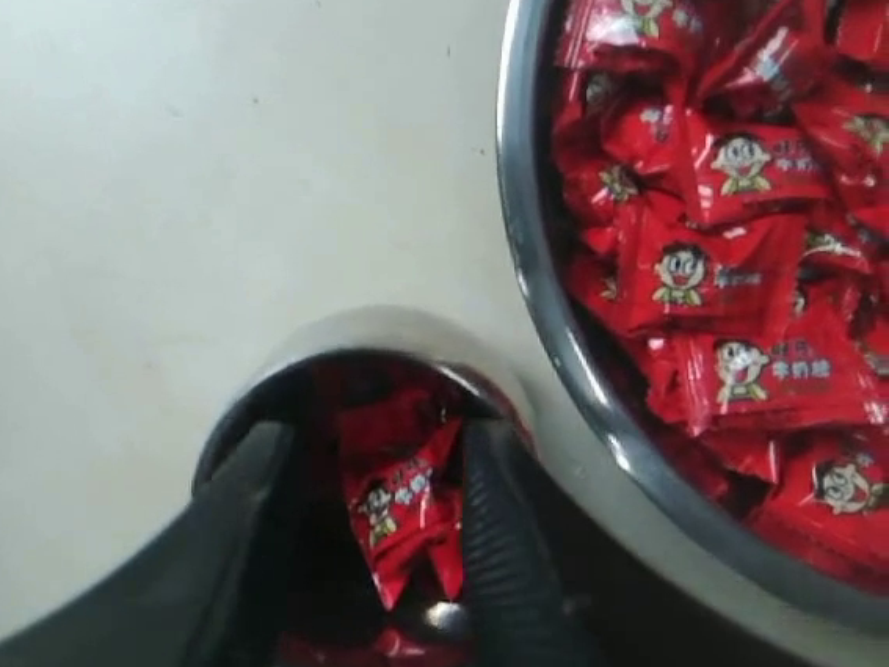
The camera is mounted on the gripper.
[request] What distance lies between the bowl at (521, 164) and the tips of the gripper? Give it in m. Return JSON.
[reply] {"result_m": 0.085}
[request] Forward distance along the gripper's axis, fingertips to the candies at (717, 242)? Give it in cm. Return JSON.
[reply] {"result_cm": 6.8}
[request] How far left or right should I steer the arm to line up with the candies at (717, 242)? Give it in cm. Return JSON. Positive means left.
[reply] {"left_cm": -7.8}
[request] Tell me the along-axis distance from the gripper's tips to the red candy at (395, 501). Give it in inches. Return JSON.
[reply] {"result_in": 2.0}
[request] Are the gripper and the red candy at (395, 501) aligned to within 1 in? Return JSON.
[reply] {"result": false}
